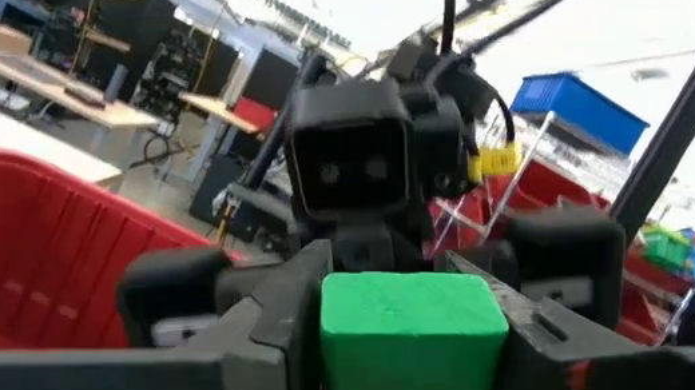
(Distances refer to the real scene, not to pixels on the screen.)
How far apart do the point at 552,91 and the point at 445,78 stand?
2.08 m

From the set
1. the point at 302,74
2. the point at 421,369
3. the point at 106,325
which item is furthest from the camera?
the point at 302,74

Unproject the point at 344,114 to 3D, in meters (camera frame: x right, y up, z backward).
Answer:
(-0.001, 0.029, -0.156)

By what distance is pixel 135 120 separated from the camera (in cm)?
244.0

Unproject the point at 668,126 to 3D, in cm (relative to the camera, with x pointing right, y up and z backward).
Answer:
(43.0, 9.2, -57.8)

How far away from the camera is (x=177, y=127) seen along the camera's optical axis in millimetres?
4332

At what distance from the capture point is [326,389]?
0.253ft

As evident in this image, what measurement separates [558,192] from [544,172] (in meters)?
0.14

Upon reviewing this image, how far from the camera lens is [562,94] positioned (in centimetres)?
199.4

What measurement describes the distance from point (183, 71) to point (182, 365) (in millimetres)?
4988

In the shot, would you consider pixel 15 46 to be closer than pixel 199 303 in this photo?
No

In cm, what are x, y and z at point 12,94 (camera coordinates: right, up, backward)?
(-256.5, 77.4, -323.1)

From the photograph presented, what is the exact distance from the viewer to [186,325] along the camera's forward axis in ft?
0.52

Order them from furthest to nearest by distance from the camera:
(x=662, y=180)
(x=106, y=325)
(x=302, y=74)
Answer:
(x=302, y=74)
(x=662, y=180)
(x=106, y=325)

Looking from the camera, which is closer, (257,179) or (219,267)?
(219,267)

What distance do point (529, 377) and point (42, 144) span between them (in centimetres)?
115.6

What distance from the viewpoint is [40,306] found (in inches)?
17.93

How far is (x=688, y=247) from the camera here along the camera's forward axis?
210.6 cm

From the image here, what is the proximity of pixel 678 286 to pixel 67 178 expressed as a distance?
8.981 feet

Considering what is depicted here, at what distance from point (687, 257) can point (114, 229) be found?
2.53 metres

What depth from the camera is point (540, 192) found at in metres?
2.21

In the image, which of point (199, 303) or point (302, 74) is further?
point (302, 74)

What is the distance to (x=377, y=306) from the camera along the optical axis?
7.8cm
